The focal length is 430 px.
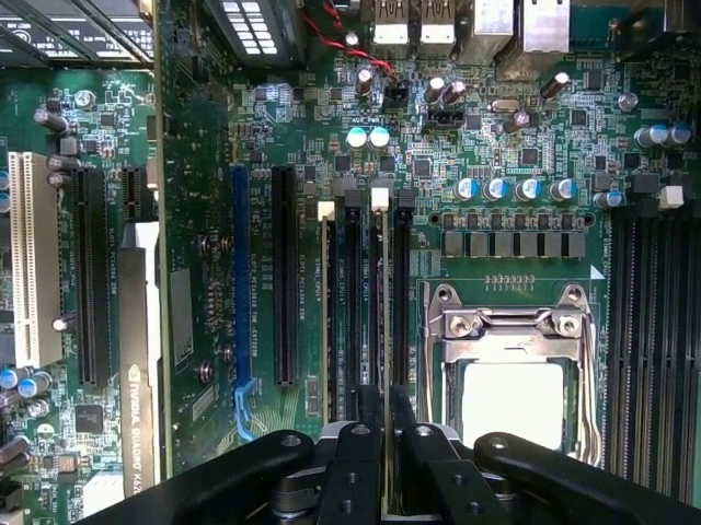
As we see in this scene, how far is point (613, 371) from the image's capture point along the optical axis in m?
0.186

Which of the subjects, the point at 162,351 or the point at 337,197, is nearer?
the point at 162,351

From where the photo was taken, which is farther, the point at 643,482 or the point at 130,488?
the point at 643,482

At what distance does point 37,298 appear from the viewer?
0.169 m

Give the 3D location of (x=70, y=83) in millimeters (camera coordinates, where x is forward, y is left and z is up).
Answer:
(179, 117, 77)

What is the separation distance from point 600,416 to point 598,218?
0.087 meters

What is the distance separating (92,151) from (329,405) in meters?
0.146

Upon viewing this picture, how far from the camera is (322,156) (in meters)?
0.182

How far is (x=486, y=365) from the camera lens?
0.180m

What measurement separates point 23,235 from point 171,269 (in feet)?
0.315

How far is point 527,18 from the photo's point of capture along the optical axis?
15.1 centimetres

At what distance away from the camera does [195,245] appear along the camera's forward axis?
133 mm

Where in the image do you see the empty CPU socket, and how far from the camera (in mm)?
(512,377), 180 mm

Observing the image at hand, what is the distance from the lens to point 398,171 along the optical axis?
0.598ft

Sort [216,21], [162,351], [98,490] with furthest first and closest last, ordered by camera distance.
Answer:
1. [98,490]
2. [216,21]
3. [162,351]

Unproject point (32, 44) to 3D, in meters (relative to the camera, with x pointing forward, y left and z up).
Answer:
(0.168, 0.125, 0.088)

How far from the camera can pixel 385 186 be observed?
0.590 ft

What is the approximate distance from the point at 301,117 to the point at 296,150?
0.014 metres
